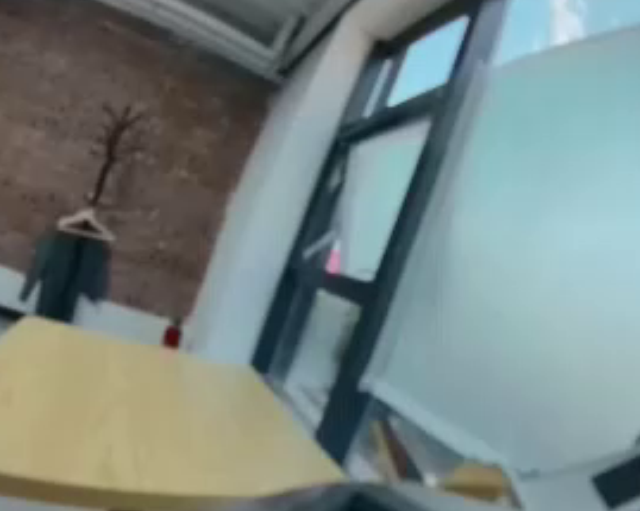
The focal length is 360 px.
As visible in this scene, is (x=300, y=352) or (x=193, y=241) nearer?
(x=300, y=352)

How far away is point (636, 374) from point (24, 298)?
2.908 metres

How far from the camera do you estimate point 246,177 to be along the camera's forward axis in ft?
8.546

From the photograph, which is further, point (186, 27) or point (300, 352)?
point (186, 27)

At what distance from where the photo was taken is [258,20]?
2.630 metres

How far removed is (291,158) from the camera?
1.919 metres

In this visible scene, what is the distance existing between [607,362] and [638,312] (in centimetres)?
12.4

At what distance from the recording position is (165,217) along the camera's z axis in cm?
260.2

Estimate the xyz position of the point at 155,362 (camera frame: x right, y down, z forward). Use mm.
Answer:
(-384, 239, 776)

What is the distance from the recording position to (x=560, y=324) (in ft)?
2.326

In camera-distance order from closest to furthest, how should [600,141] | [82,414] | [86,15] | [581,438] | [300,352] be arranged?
1. [82,414]
2. [581,438]
3. [600,141]
4. [300,352]
5. [86,15]

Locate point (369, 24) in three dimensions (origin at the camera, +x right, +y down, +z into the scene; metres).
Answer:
(0.264, -1.346, 1.926)

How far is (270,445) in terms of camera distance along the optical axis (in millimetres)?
577

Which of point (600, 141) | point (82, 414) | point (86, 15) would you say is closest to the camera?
point (82, 414)

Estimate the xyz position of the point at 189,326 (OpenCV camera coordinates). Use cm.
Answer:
(-98.8, 51.9, 259.8)

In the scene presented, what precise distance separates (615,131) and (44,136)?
307.8cm

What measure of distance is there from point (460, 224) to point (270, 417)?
78.9 cm

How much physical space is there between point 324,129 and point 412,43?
67.7 cm

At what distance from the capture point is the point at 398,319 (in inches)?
44.27

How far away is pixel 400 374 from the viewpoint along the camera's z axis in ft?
3.512

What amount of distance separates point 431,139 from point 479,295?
0.579 m

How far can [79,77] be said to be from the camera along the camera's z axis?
2.264 meters

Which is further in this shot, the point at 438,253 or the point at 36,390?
the point at 438,253
